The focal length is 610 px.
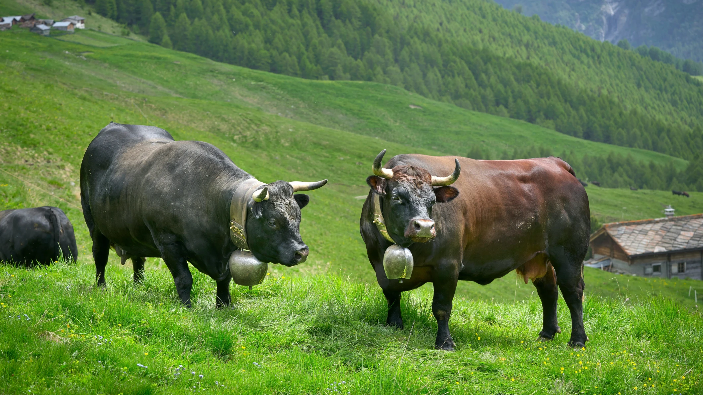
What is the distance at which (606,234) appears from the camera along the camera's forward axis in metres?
78.2

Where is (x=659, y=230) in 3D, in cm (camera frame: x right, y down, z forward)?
(3981, 422, 7859)

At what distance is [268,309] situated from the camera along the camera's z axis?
876 centimetres

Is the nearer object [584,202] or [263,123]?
[584,202]

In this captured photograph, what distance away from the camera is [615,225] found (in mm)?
78485

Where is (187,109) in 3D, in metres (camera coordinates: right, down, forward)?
(-16.22, -8.67, 60.34)

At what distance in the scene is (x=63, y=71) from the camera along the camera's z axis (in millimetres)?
63987

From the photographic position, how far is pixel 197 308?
8.23m

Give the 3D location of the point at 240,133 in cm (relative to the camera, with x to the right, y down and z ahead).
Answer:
(-1063, -615, 5837)

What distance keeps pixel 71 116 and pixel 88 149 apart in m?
29.6

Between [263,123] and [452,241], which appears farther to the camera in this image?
[263,123]

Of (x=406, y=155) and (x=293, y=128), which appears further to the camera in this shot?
(x=293, y=128)

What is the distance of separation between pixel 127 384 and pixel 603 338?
700 centimetres

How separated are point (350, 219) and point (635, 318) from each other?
35.0 metres

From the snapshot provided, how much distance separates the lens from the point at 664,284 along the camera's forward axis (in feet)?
195

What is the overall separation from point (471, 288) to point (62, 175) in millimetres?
24664

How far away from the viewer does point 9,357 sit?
18.4 feet

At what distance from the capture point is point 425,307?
930cm

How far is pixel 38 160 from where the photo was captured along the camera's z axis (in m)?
28.2

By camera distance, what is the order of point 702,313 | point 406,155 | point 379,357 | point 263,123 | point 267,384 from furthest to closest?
point 263,123 → point 702,313 → point 406,155 → point 379,357 → point 267,384

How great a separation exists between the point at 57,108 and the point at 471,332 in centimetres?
3511

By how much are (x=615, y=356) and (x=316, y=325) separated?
13.3 ft

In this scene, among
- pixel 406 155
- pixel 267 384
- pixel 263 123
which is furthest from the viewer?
pixel 263 123
